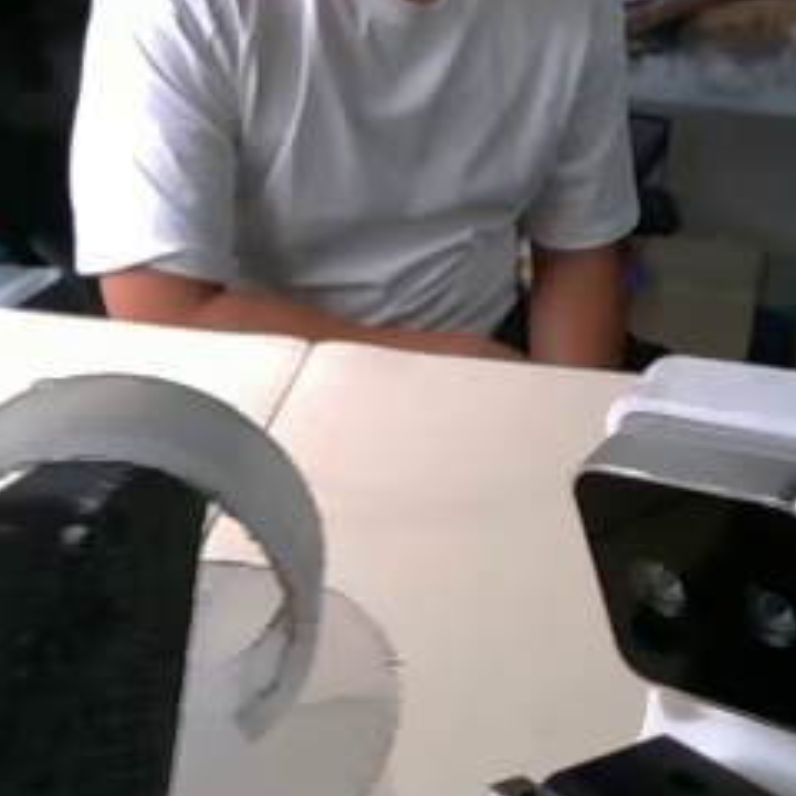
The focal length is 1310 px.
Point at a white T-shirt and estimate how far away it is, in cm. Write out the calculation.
Location: (323, 140)
Opposite edges: (87, 39), (626, 134)
Apparent size = √((626 - 87)² + (134 - 39)²) = 547 px
Actual size ≈ 45.7 cm
Distance = focal length × actual size / apparent size = 1310 × 45.7 / 547 = 109.4 cm
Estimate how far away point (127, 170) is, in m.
0.984
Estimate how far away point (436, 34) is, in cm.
101.1
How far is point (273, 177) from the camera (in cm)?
100.9
